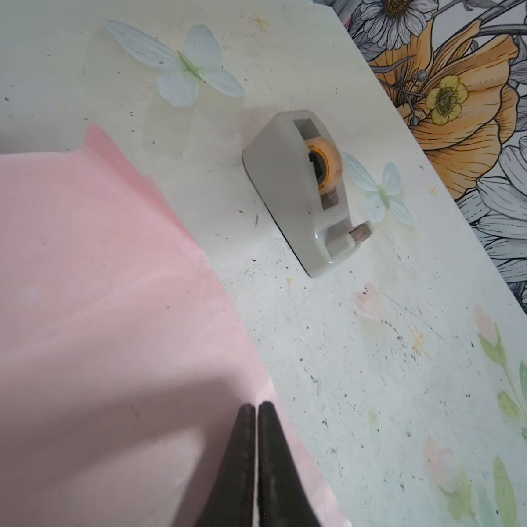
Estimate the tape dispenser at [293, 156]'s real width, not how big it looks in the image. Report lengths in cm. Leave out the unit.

6.4

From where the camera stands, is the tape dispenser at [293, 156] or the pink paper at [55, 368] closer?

pink paper

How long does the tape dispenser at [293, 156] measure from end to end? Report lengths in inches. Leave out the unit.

4.4

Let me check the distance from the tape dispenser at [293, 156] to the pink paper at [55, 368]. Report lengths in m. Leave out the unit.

0.185

